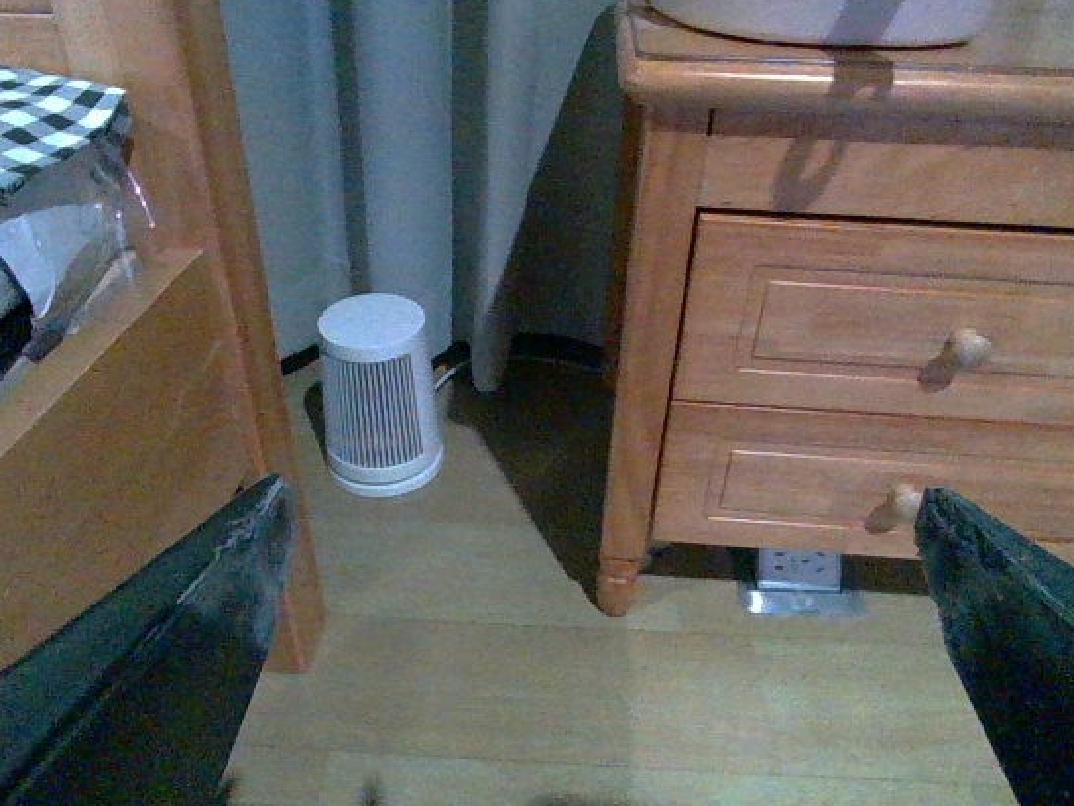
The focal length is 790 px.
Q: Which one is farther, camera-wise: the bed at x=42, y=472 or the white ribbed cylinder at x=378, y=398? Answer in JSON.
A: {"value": "white ribbed cylinder"}
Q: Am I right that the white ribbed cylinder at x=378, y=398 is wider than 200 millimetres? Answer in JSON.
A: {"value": false}
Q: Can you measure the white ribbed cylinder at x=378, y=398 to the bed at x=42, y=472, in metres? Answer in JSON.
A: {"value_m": 0.509}
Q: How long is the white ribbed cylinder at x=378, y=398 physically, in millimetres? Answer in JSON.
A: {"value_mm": 223}
